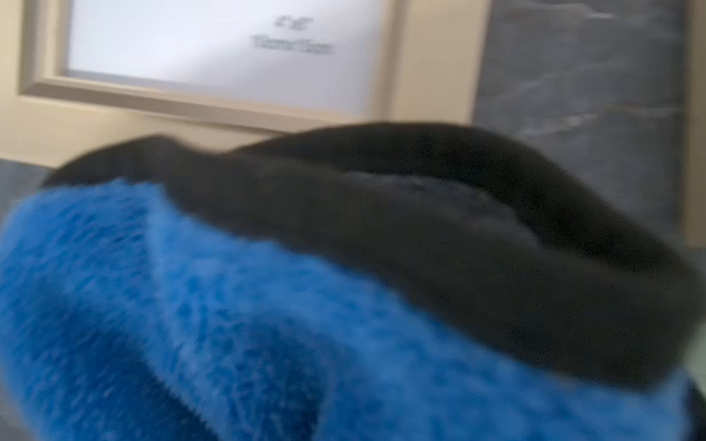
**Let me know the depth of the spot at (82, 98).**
115 mm

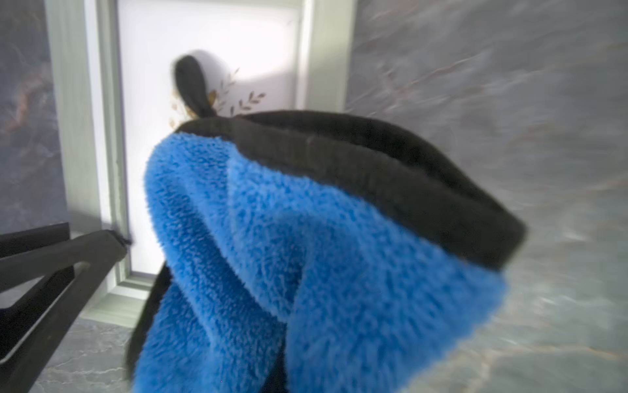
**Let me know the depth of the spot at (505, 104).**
107 mm

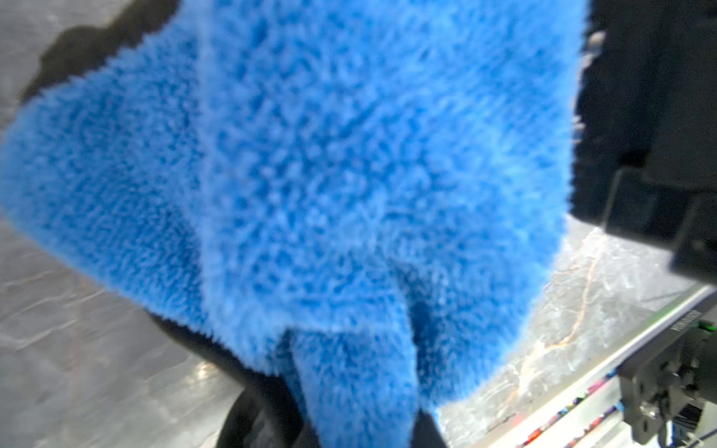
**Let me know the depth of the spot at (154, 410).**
99 mm

